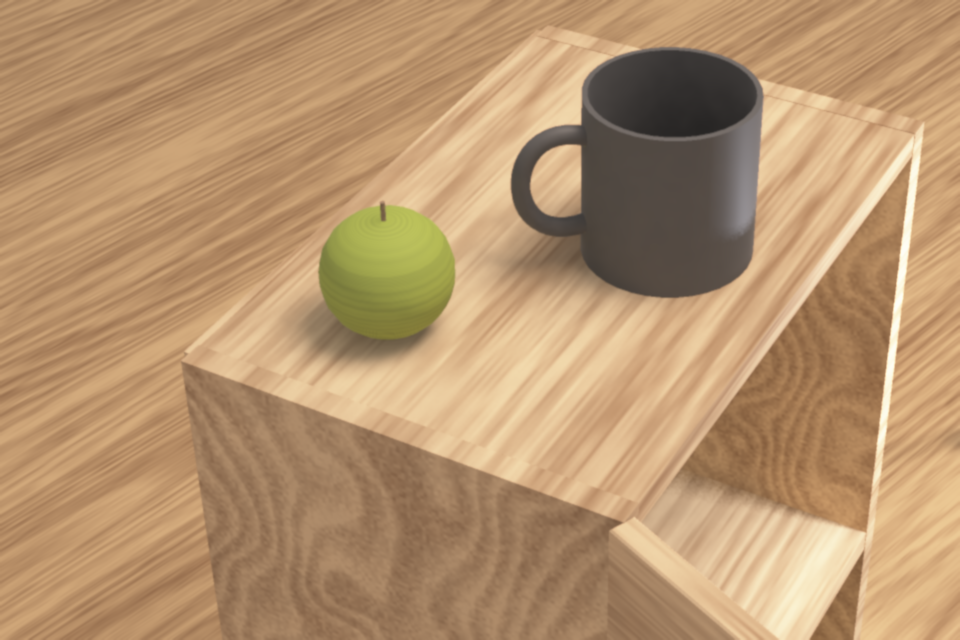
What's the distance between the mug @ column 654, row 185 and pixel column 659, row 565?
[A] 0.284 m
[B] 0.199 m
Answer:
B
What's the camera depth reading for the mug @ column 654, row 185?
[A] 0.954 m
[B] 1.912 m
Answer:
A
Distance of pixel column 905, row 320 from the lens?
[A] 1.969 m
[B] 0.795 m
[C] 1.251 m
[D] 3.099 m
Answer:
A
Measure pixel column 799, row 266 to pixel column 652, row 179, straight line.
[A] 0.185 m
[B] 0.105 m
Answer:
B
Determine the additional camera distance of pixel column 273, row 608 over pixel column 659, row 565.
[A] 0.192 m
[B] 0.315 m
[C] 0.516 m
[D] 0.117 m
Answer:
A
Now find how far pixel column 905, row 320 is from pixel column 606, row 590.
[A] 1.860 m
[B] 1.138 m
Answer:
B
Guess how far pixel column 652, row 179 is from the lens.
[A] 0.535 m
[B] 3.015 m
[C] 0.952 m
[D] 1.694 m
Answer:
C
